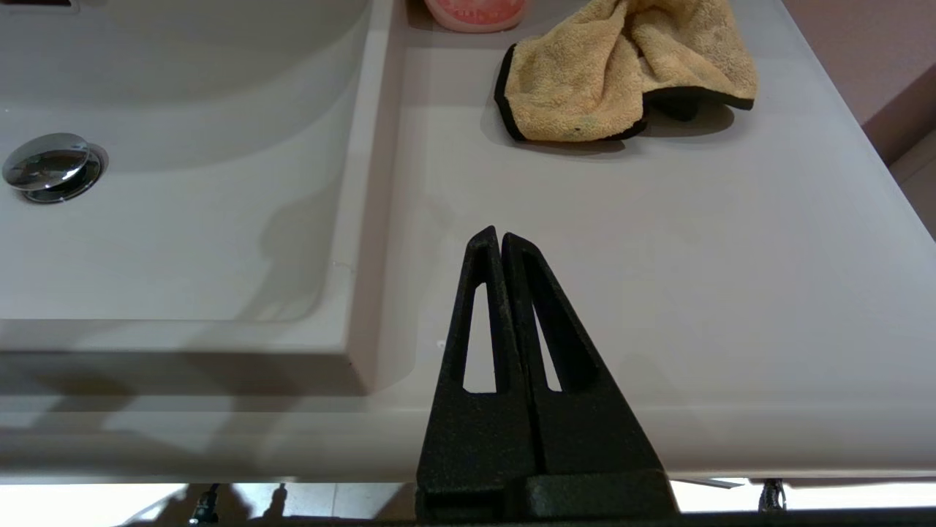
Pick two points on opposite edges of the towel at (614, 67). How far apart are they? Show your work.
Physical size: about 18.2 cm
Opposite edges: (494, 96), (740, 37)
Size in the image = sqrt((740 - 494)^2 + (96 - 37)^2) = 253 px
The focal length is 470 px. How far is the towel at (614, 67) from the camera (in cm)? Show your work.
Distance = focal length * physical size / size in the image = 470 * 18.2 / 253 = 33.8 cm
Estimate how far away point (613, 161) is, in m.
0.35
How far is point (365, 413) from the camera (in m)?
0.26
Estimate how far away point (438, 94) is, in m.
0.38
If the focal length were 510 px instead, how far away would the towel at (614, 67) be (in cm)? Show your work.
Distance = focal length * physical size / size in the image = 510 * 18.2 / 253 = 36.7 cm
